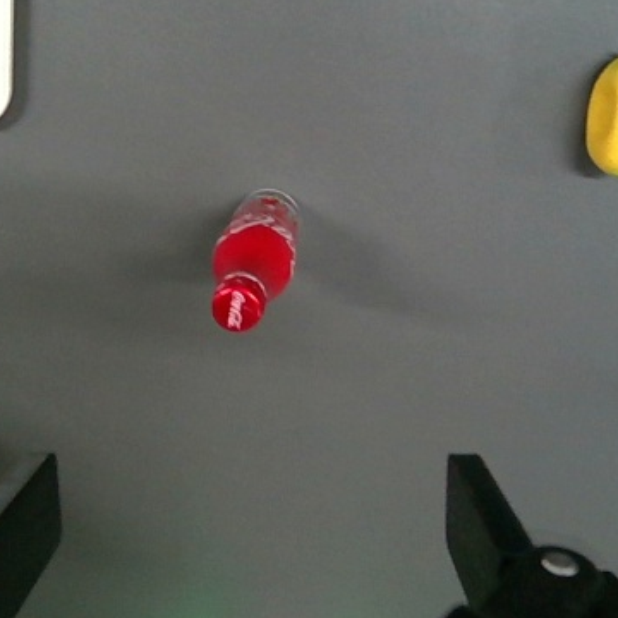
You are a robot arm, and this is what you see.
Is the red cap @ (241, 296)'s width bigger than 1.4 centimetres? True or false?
true
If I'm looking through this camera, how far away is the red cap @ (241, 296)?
around 34.9 centimetres
